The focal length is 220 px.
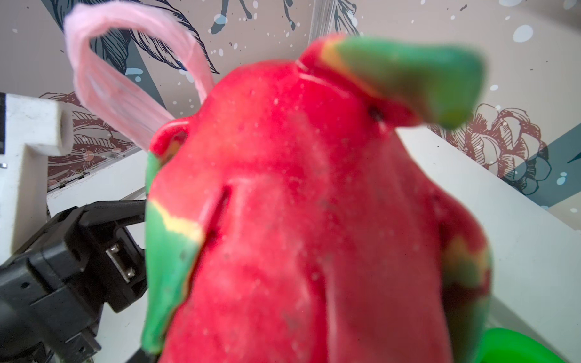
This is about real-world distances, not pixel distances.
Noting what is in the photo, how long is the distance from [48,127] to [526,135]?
0.66 metres

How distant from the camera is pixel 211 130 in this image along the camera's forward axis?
62 mm

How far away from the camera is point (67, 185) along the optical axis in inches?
14.55

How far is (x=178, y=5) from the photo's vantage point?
1.219 ft

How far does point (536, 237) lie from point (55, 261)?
641 millimetres

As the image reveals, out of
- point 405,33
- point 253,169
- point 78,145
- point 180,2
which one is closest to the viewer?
point 253,169

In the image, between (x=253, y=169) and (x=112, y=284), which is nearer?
(x=253, y=169)

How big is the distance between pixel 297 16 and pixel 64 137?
589 millimetres

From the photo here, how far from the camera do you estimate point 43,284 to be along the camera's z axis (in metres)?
0.11

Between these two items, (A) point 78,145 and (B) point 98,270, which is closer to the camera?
(B) point 98,270

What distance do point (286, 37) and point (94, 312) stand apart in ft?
2.09

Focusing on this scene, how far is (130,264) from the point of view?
0.506 feet

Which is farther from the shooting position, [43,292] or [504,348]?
[504,348]

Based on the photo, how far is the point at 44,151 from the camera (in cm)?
12.2

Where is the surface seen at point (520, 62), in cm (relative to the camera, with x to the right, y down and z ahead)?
(39.7, -19.3, 38.1)

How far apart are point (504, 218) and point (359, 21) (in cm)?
51.2

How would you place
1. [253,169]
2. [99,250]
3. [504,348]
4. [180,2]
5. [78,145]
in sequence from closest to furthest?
1. [253,169]
2. [99,250]
3. [504,348]
4. [180,2]
5. [78,145]

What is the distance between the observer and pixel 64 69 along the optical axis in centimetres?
32.5

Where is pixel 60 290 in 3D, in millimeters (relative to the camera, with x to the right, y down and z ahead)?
(-120, 53, 109)

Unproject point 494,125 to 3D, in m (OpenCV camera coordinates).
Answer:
(0.414, -0.106, 0.446)

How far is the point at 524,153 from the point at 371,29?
0.41 metres

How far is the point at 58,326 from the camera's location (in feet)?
0.36

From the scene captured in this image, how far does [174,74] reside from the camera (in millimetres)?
440
